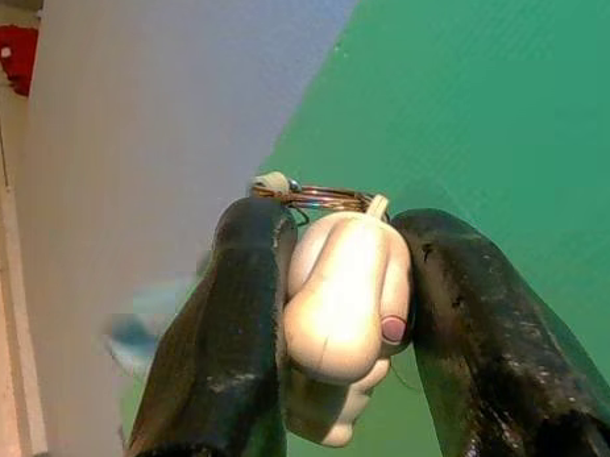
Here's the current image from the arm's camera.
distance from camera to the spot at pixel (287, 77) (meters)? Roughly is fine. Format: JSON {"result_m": 0.25}
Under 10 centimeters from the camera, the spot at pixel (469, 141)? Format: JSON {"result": false}
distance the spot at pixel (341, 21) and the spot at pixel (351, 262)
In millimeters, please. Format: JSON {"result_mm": 166}
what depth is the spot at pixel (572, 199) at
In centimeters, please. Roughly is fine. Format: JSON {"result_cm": 13}
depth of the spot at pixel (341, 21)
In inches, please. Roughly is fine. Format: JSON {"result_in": 8}
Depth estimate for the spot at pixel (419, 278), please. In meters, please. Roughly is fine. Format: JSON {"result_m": 0.08}
